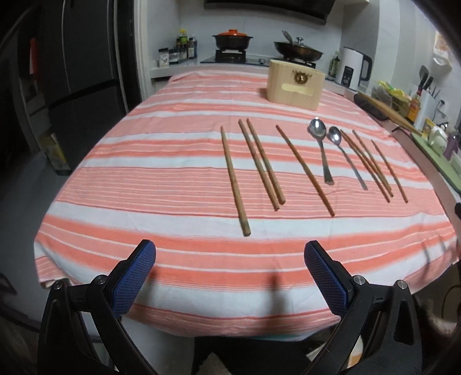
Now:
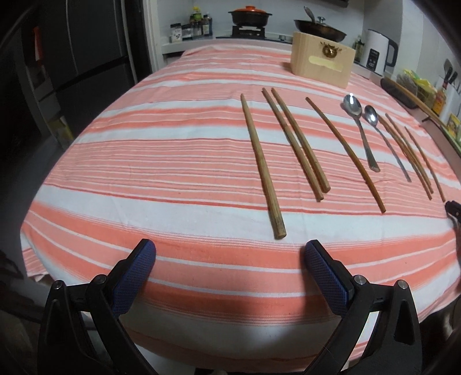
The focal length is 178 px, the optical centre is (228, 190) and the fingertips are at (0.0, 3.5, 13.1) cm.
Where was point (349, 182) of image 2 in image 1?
[304, 195]
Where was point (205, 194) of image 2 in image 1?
[195, 209]
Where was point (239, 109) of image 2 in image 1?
[219, 141]
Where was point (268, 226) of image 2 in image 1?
[239, 228]
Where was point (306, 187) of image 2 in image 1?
[267, 201]
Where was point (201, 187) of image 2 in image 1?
[192, 204]
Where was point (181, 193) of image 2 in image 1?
[179, 208]
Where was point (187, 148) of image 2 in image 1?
[181, 175]
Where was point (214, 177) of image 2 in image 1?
[201, 196]
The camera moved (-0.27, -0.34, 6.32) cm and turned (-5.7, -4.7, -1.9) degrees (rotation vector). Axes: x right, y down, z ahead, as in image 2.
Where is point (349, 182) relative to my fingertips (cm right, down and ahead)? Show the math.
In image 1: (304, 195)
Lens distortion: too large to triangulate
Depth by eye ≈ 14.4 cm
Right of the camera ≈ 11.8 cm
Down from the camera ≈ -0.9 cm
From the fingertips = (right, down, depth) - fingertips = (11.8, -0.9, 14.4) - (0.0, 3.5, 13.1) = (11.8, -4.4, 1.3) cm
Would the fingertips close on that exact spot? no
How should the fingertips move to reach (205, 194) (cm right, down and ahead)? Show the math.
In image 1: (195, 209)
Lens distortion: small
Without the rotation = (195, 209) rotated by (5.7, 4.7, 1.9) degrees = (210, 190)
Shift in x = 210 - 205 = 5 px, too small to triangulate
Depth by eye ≈ 13.6 cm
Right of the camera = (x - centre x) * depth / focal length = (205 - 228) * 13.6 / 178 = -1.8 cm
Down from the camera = (y - centre y) * depth / focal length = (194 - 190) * 13.6 / 178 = 0.3 cm
From the fingertips = (right, down, depth) - fingertips = (-1.8, 0.3, 13.6) - (0.0, 3.5, 13.1) = (-1.8, -3.2, 0.5) cm
Would the fingertips close on that exact spot? no
